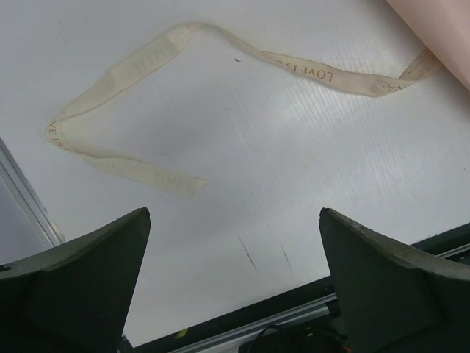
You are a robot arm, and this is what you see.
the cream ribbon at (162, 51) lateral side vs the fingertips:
left
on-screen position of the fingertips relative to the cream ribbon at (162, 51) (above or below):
below
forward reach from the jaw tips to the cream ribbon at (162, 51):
21.9 centimeters
